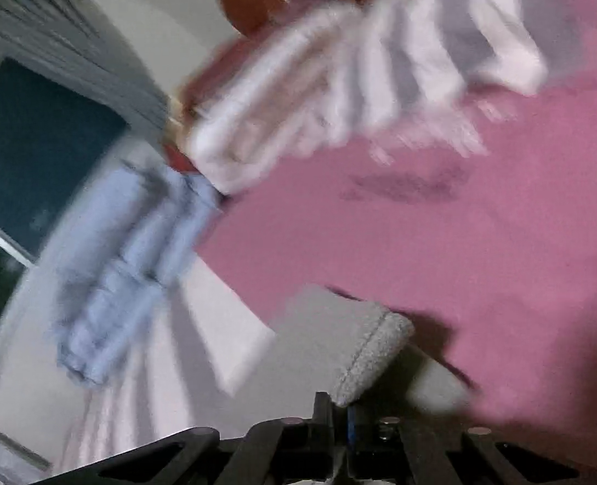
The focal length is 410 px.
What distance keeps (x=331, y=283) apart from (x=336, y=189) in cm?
15.2

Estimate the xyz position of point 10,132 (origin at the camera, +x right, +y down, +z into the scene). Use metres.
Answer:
(-1.331, -0.556, 1.501)

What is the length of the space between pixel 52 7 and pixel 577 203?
2.057 m

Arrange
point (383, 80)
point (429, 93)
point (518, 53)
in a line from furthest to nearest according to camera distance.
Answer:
1. point (383, 80)
2. point (429, 93)
3. point (518, 53)

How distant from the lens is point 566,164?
0.603 feet

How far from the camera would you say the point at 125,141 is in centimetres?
170.0

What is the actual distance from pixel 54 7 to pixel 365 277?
1.967 m

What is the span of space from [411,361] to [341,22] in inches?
34.09

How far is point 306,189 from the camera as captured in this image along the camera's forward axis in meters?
0.502

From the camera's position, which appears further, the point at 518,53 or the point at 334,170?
the point at 334,170

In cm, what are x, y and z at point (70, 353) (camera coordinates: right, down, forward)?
(-52.3, 23.0, 80.1)

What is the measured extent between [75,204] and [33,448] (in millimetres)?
1163

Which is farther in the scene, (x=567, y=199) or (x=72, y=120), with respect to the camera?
(x=72, y=120)

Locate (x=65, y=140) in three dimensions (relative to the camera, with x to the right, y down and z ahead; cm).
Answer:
(-105.6, -49.7, 160.8)

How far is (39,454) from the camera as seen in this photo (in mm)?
1486

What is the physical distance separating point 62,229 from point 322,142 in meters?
1.484

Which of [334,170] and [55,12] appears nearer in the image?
[334,170]

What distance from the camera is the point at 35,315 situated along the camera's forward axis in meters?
1.539

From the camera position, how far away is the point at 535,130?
0.224 meters

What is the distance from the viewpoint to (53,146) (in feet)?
5.214

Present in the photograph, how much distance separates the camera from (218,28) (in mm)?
1477

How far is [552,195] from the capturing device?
0.178m

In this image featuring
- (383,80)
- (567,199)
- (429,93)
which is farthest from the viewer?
(383,80)
